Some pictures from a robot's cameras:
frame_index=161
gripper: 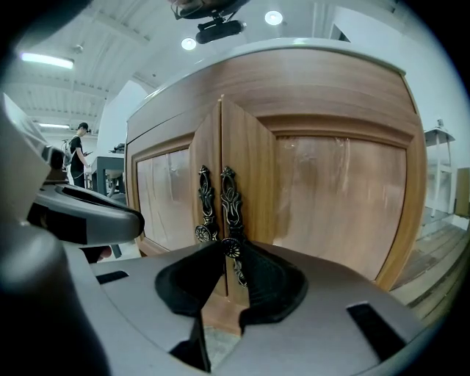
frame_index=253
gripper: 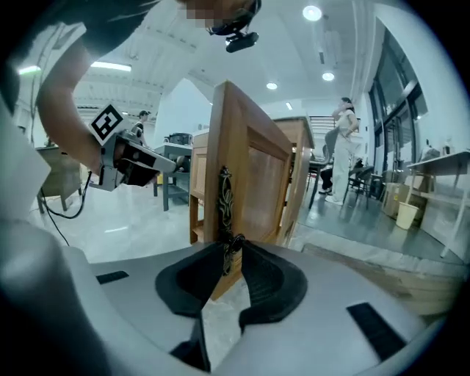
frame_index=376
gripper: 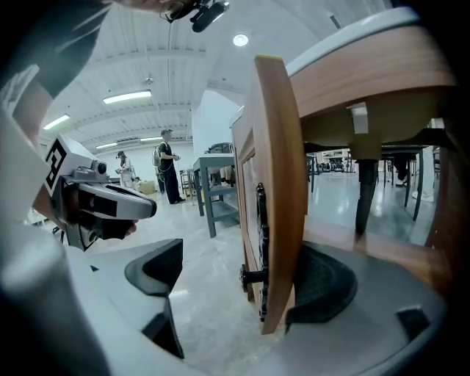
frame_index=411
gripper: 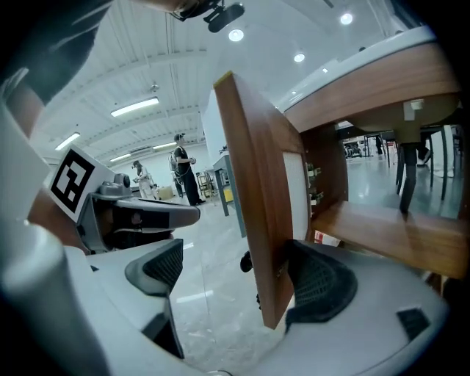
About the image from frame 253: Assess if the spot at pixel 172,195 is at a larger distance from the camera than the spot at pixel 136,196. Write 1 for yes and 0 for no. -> 0
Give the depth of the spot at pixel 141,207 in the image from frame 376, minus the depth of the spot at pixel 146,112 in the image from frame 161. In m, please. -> -0.064 meters
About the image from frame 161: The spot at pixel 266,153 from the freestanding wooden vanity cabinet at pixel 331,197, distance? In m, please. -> 0.083 meters
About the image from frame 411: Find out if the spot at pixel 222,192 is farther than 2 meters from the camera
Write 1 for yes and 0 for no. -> 0
